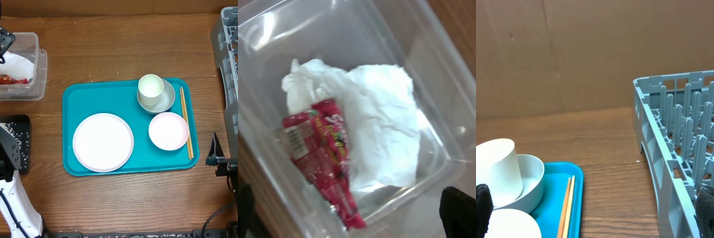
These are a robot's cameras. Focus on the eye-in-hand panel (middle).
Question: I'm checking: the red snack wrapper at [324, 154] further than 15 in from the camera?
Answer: No

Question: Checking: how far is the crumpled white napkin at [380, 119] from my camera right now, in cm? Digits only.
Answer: 25.9

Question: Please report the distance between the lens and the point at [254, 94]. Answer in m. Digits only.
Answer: 0.270

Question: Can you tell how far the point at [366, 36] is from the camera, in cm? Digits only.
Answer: 29.2

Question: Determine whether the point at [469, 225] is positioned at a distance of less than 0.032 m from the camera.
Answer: No

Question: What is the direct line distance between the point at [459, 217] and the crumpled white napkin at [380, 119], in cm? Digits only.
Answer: 18.1

